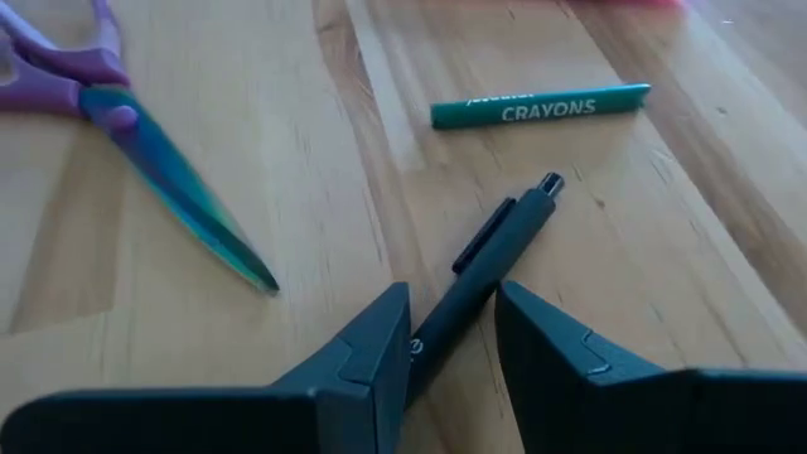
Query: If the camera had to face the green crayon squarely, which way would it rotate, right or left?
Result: right
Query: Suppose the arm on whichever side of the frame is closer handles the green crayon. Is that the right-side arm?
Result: yes
